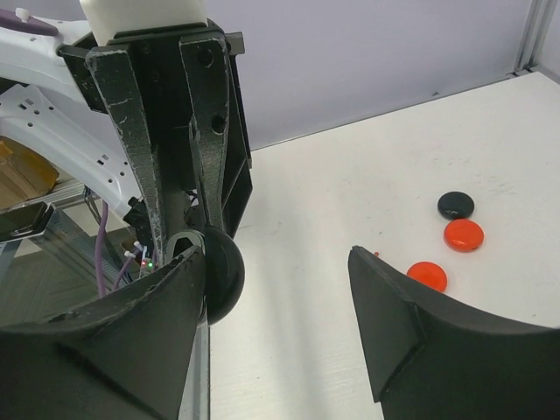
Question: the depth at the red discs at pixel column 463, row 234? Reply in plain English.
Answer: It's 46.1 cm away.

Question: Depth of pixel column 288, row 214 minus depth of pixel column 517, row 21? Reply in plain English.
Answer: -10.4 cm.

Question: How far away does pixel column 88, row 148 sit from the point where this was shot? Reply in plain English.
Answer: 43.5 cm.

